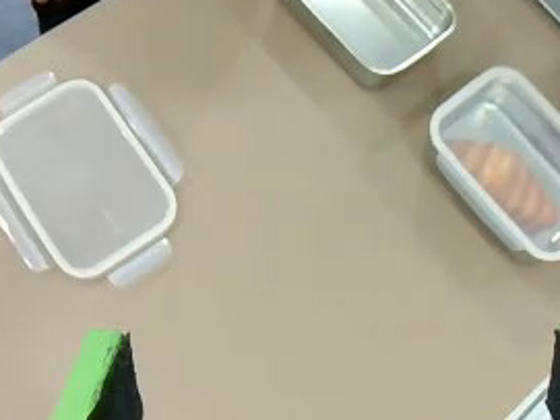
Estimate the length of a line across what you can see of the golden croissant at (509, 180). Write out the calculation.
Actual span ≈ 12.0 cm
Edges: (472, 140), (551, 225)
Span in pixels = √((551 - 472)² + (225 - 140)²) = 116 px
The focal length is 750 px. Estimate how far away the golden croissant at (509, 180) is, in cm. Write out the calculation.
Distance = focal length × actual span / span in pixels = 750 × 12.0 / 116 = 77.6 cm
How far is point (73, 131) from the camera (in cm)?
71.0
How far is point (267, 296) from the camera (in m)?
0.684
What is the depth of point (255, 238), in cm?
70.5
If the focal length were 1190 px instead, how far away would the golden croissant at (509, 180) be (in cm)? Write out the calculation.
Distance = focal length × actual span / span in pixels = 1190 × 12.0 / 116 = 123.1 cm
